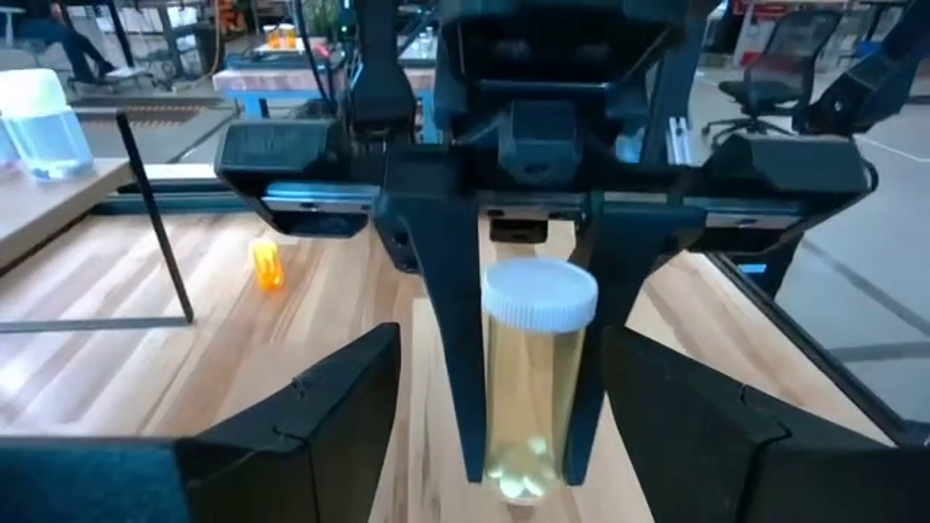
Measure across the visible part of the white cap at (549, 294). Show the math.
Actual size ≈ 2.7 cm
Edges: (483, 294), (597, 294)
Size in the image = 597 - 483 = 114 px
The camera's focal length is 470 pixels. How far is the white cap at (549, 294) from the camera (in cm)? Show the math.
Distance from the camera = focal length * actual size / size in the image = 470 * 2.7 / 114 = 11.1 cm
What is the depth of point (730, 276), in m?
0.479
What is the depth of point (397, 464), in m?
0.294
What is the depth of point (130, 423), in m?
0.318
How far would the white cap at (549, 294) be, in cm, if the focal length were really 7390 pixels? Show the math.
Distance from the camera = focal length * actual size / size in the image = 7390 * 2.7 / 114 = 175.0 cm
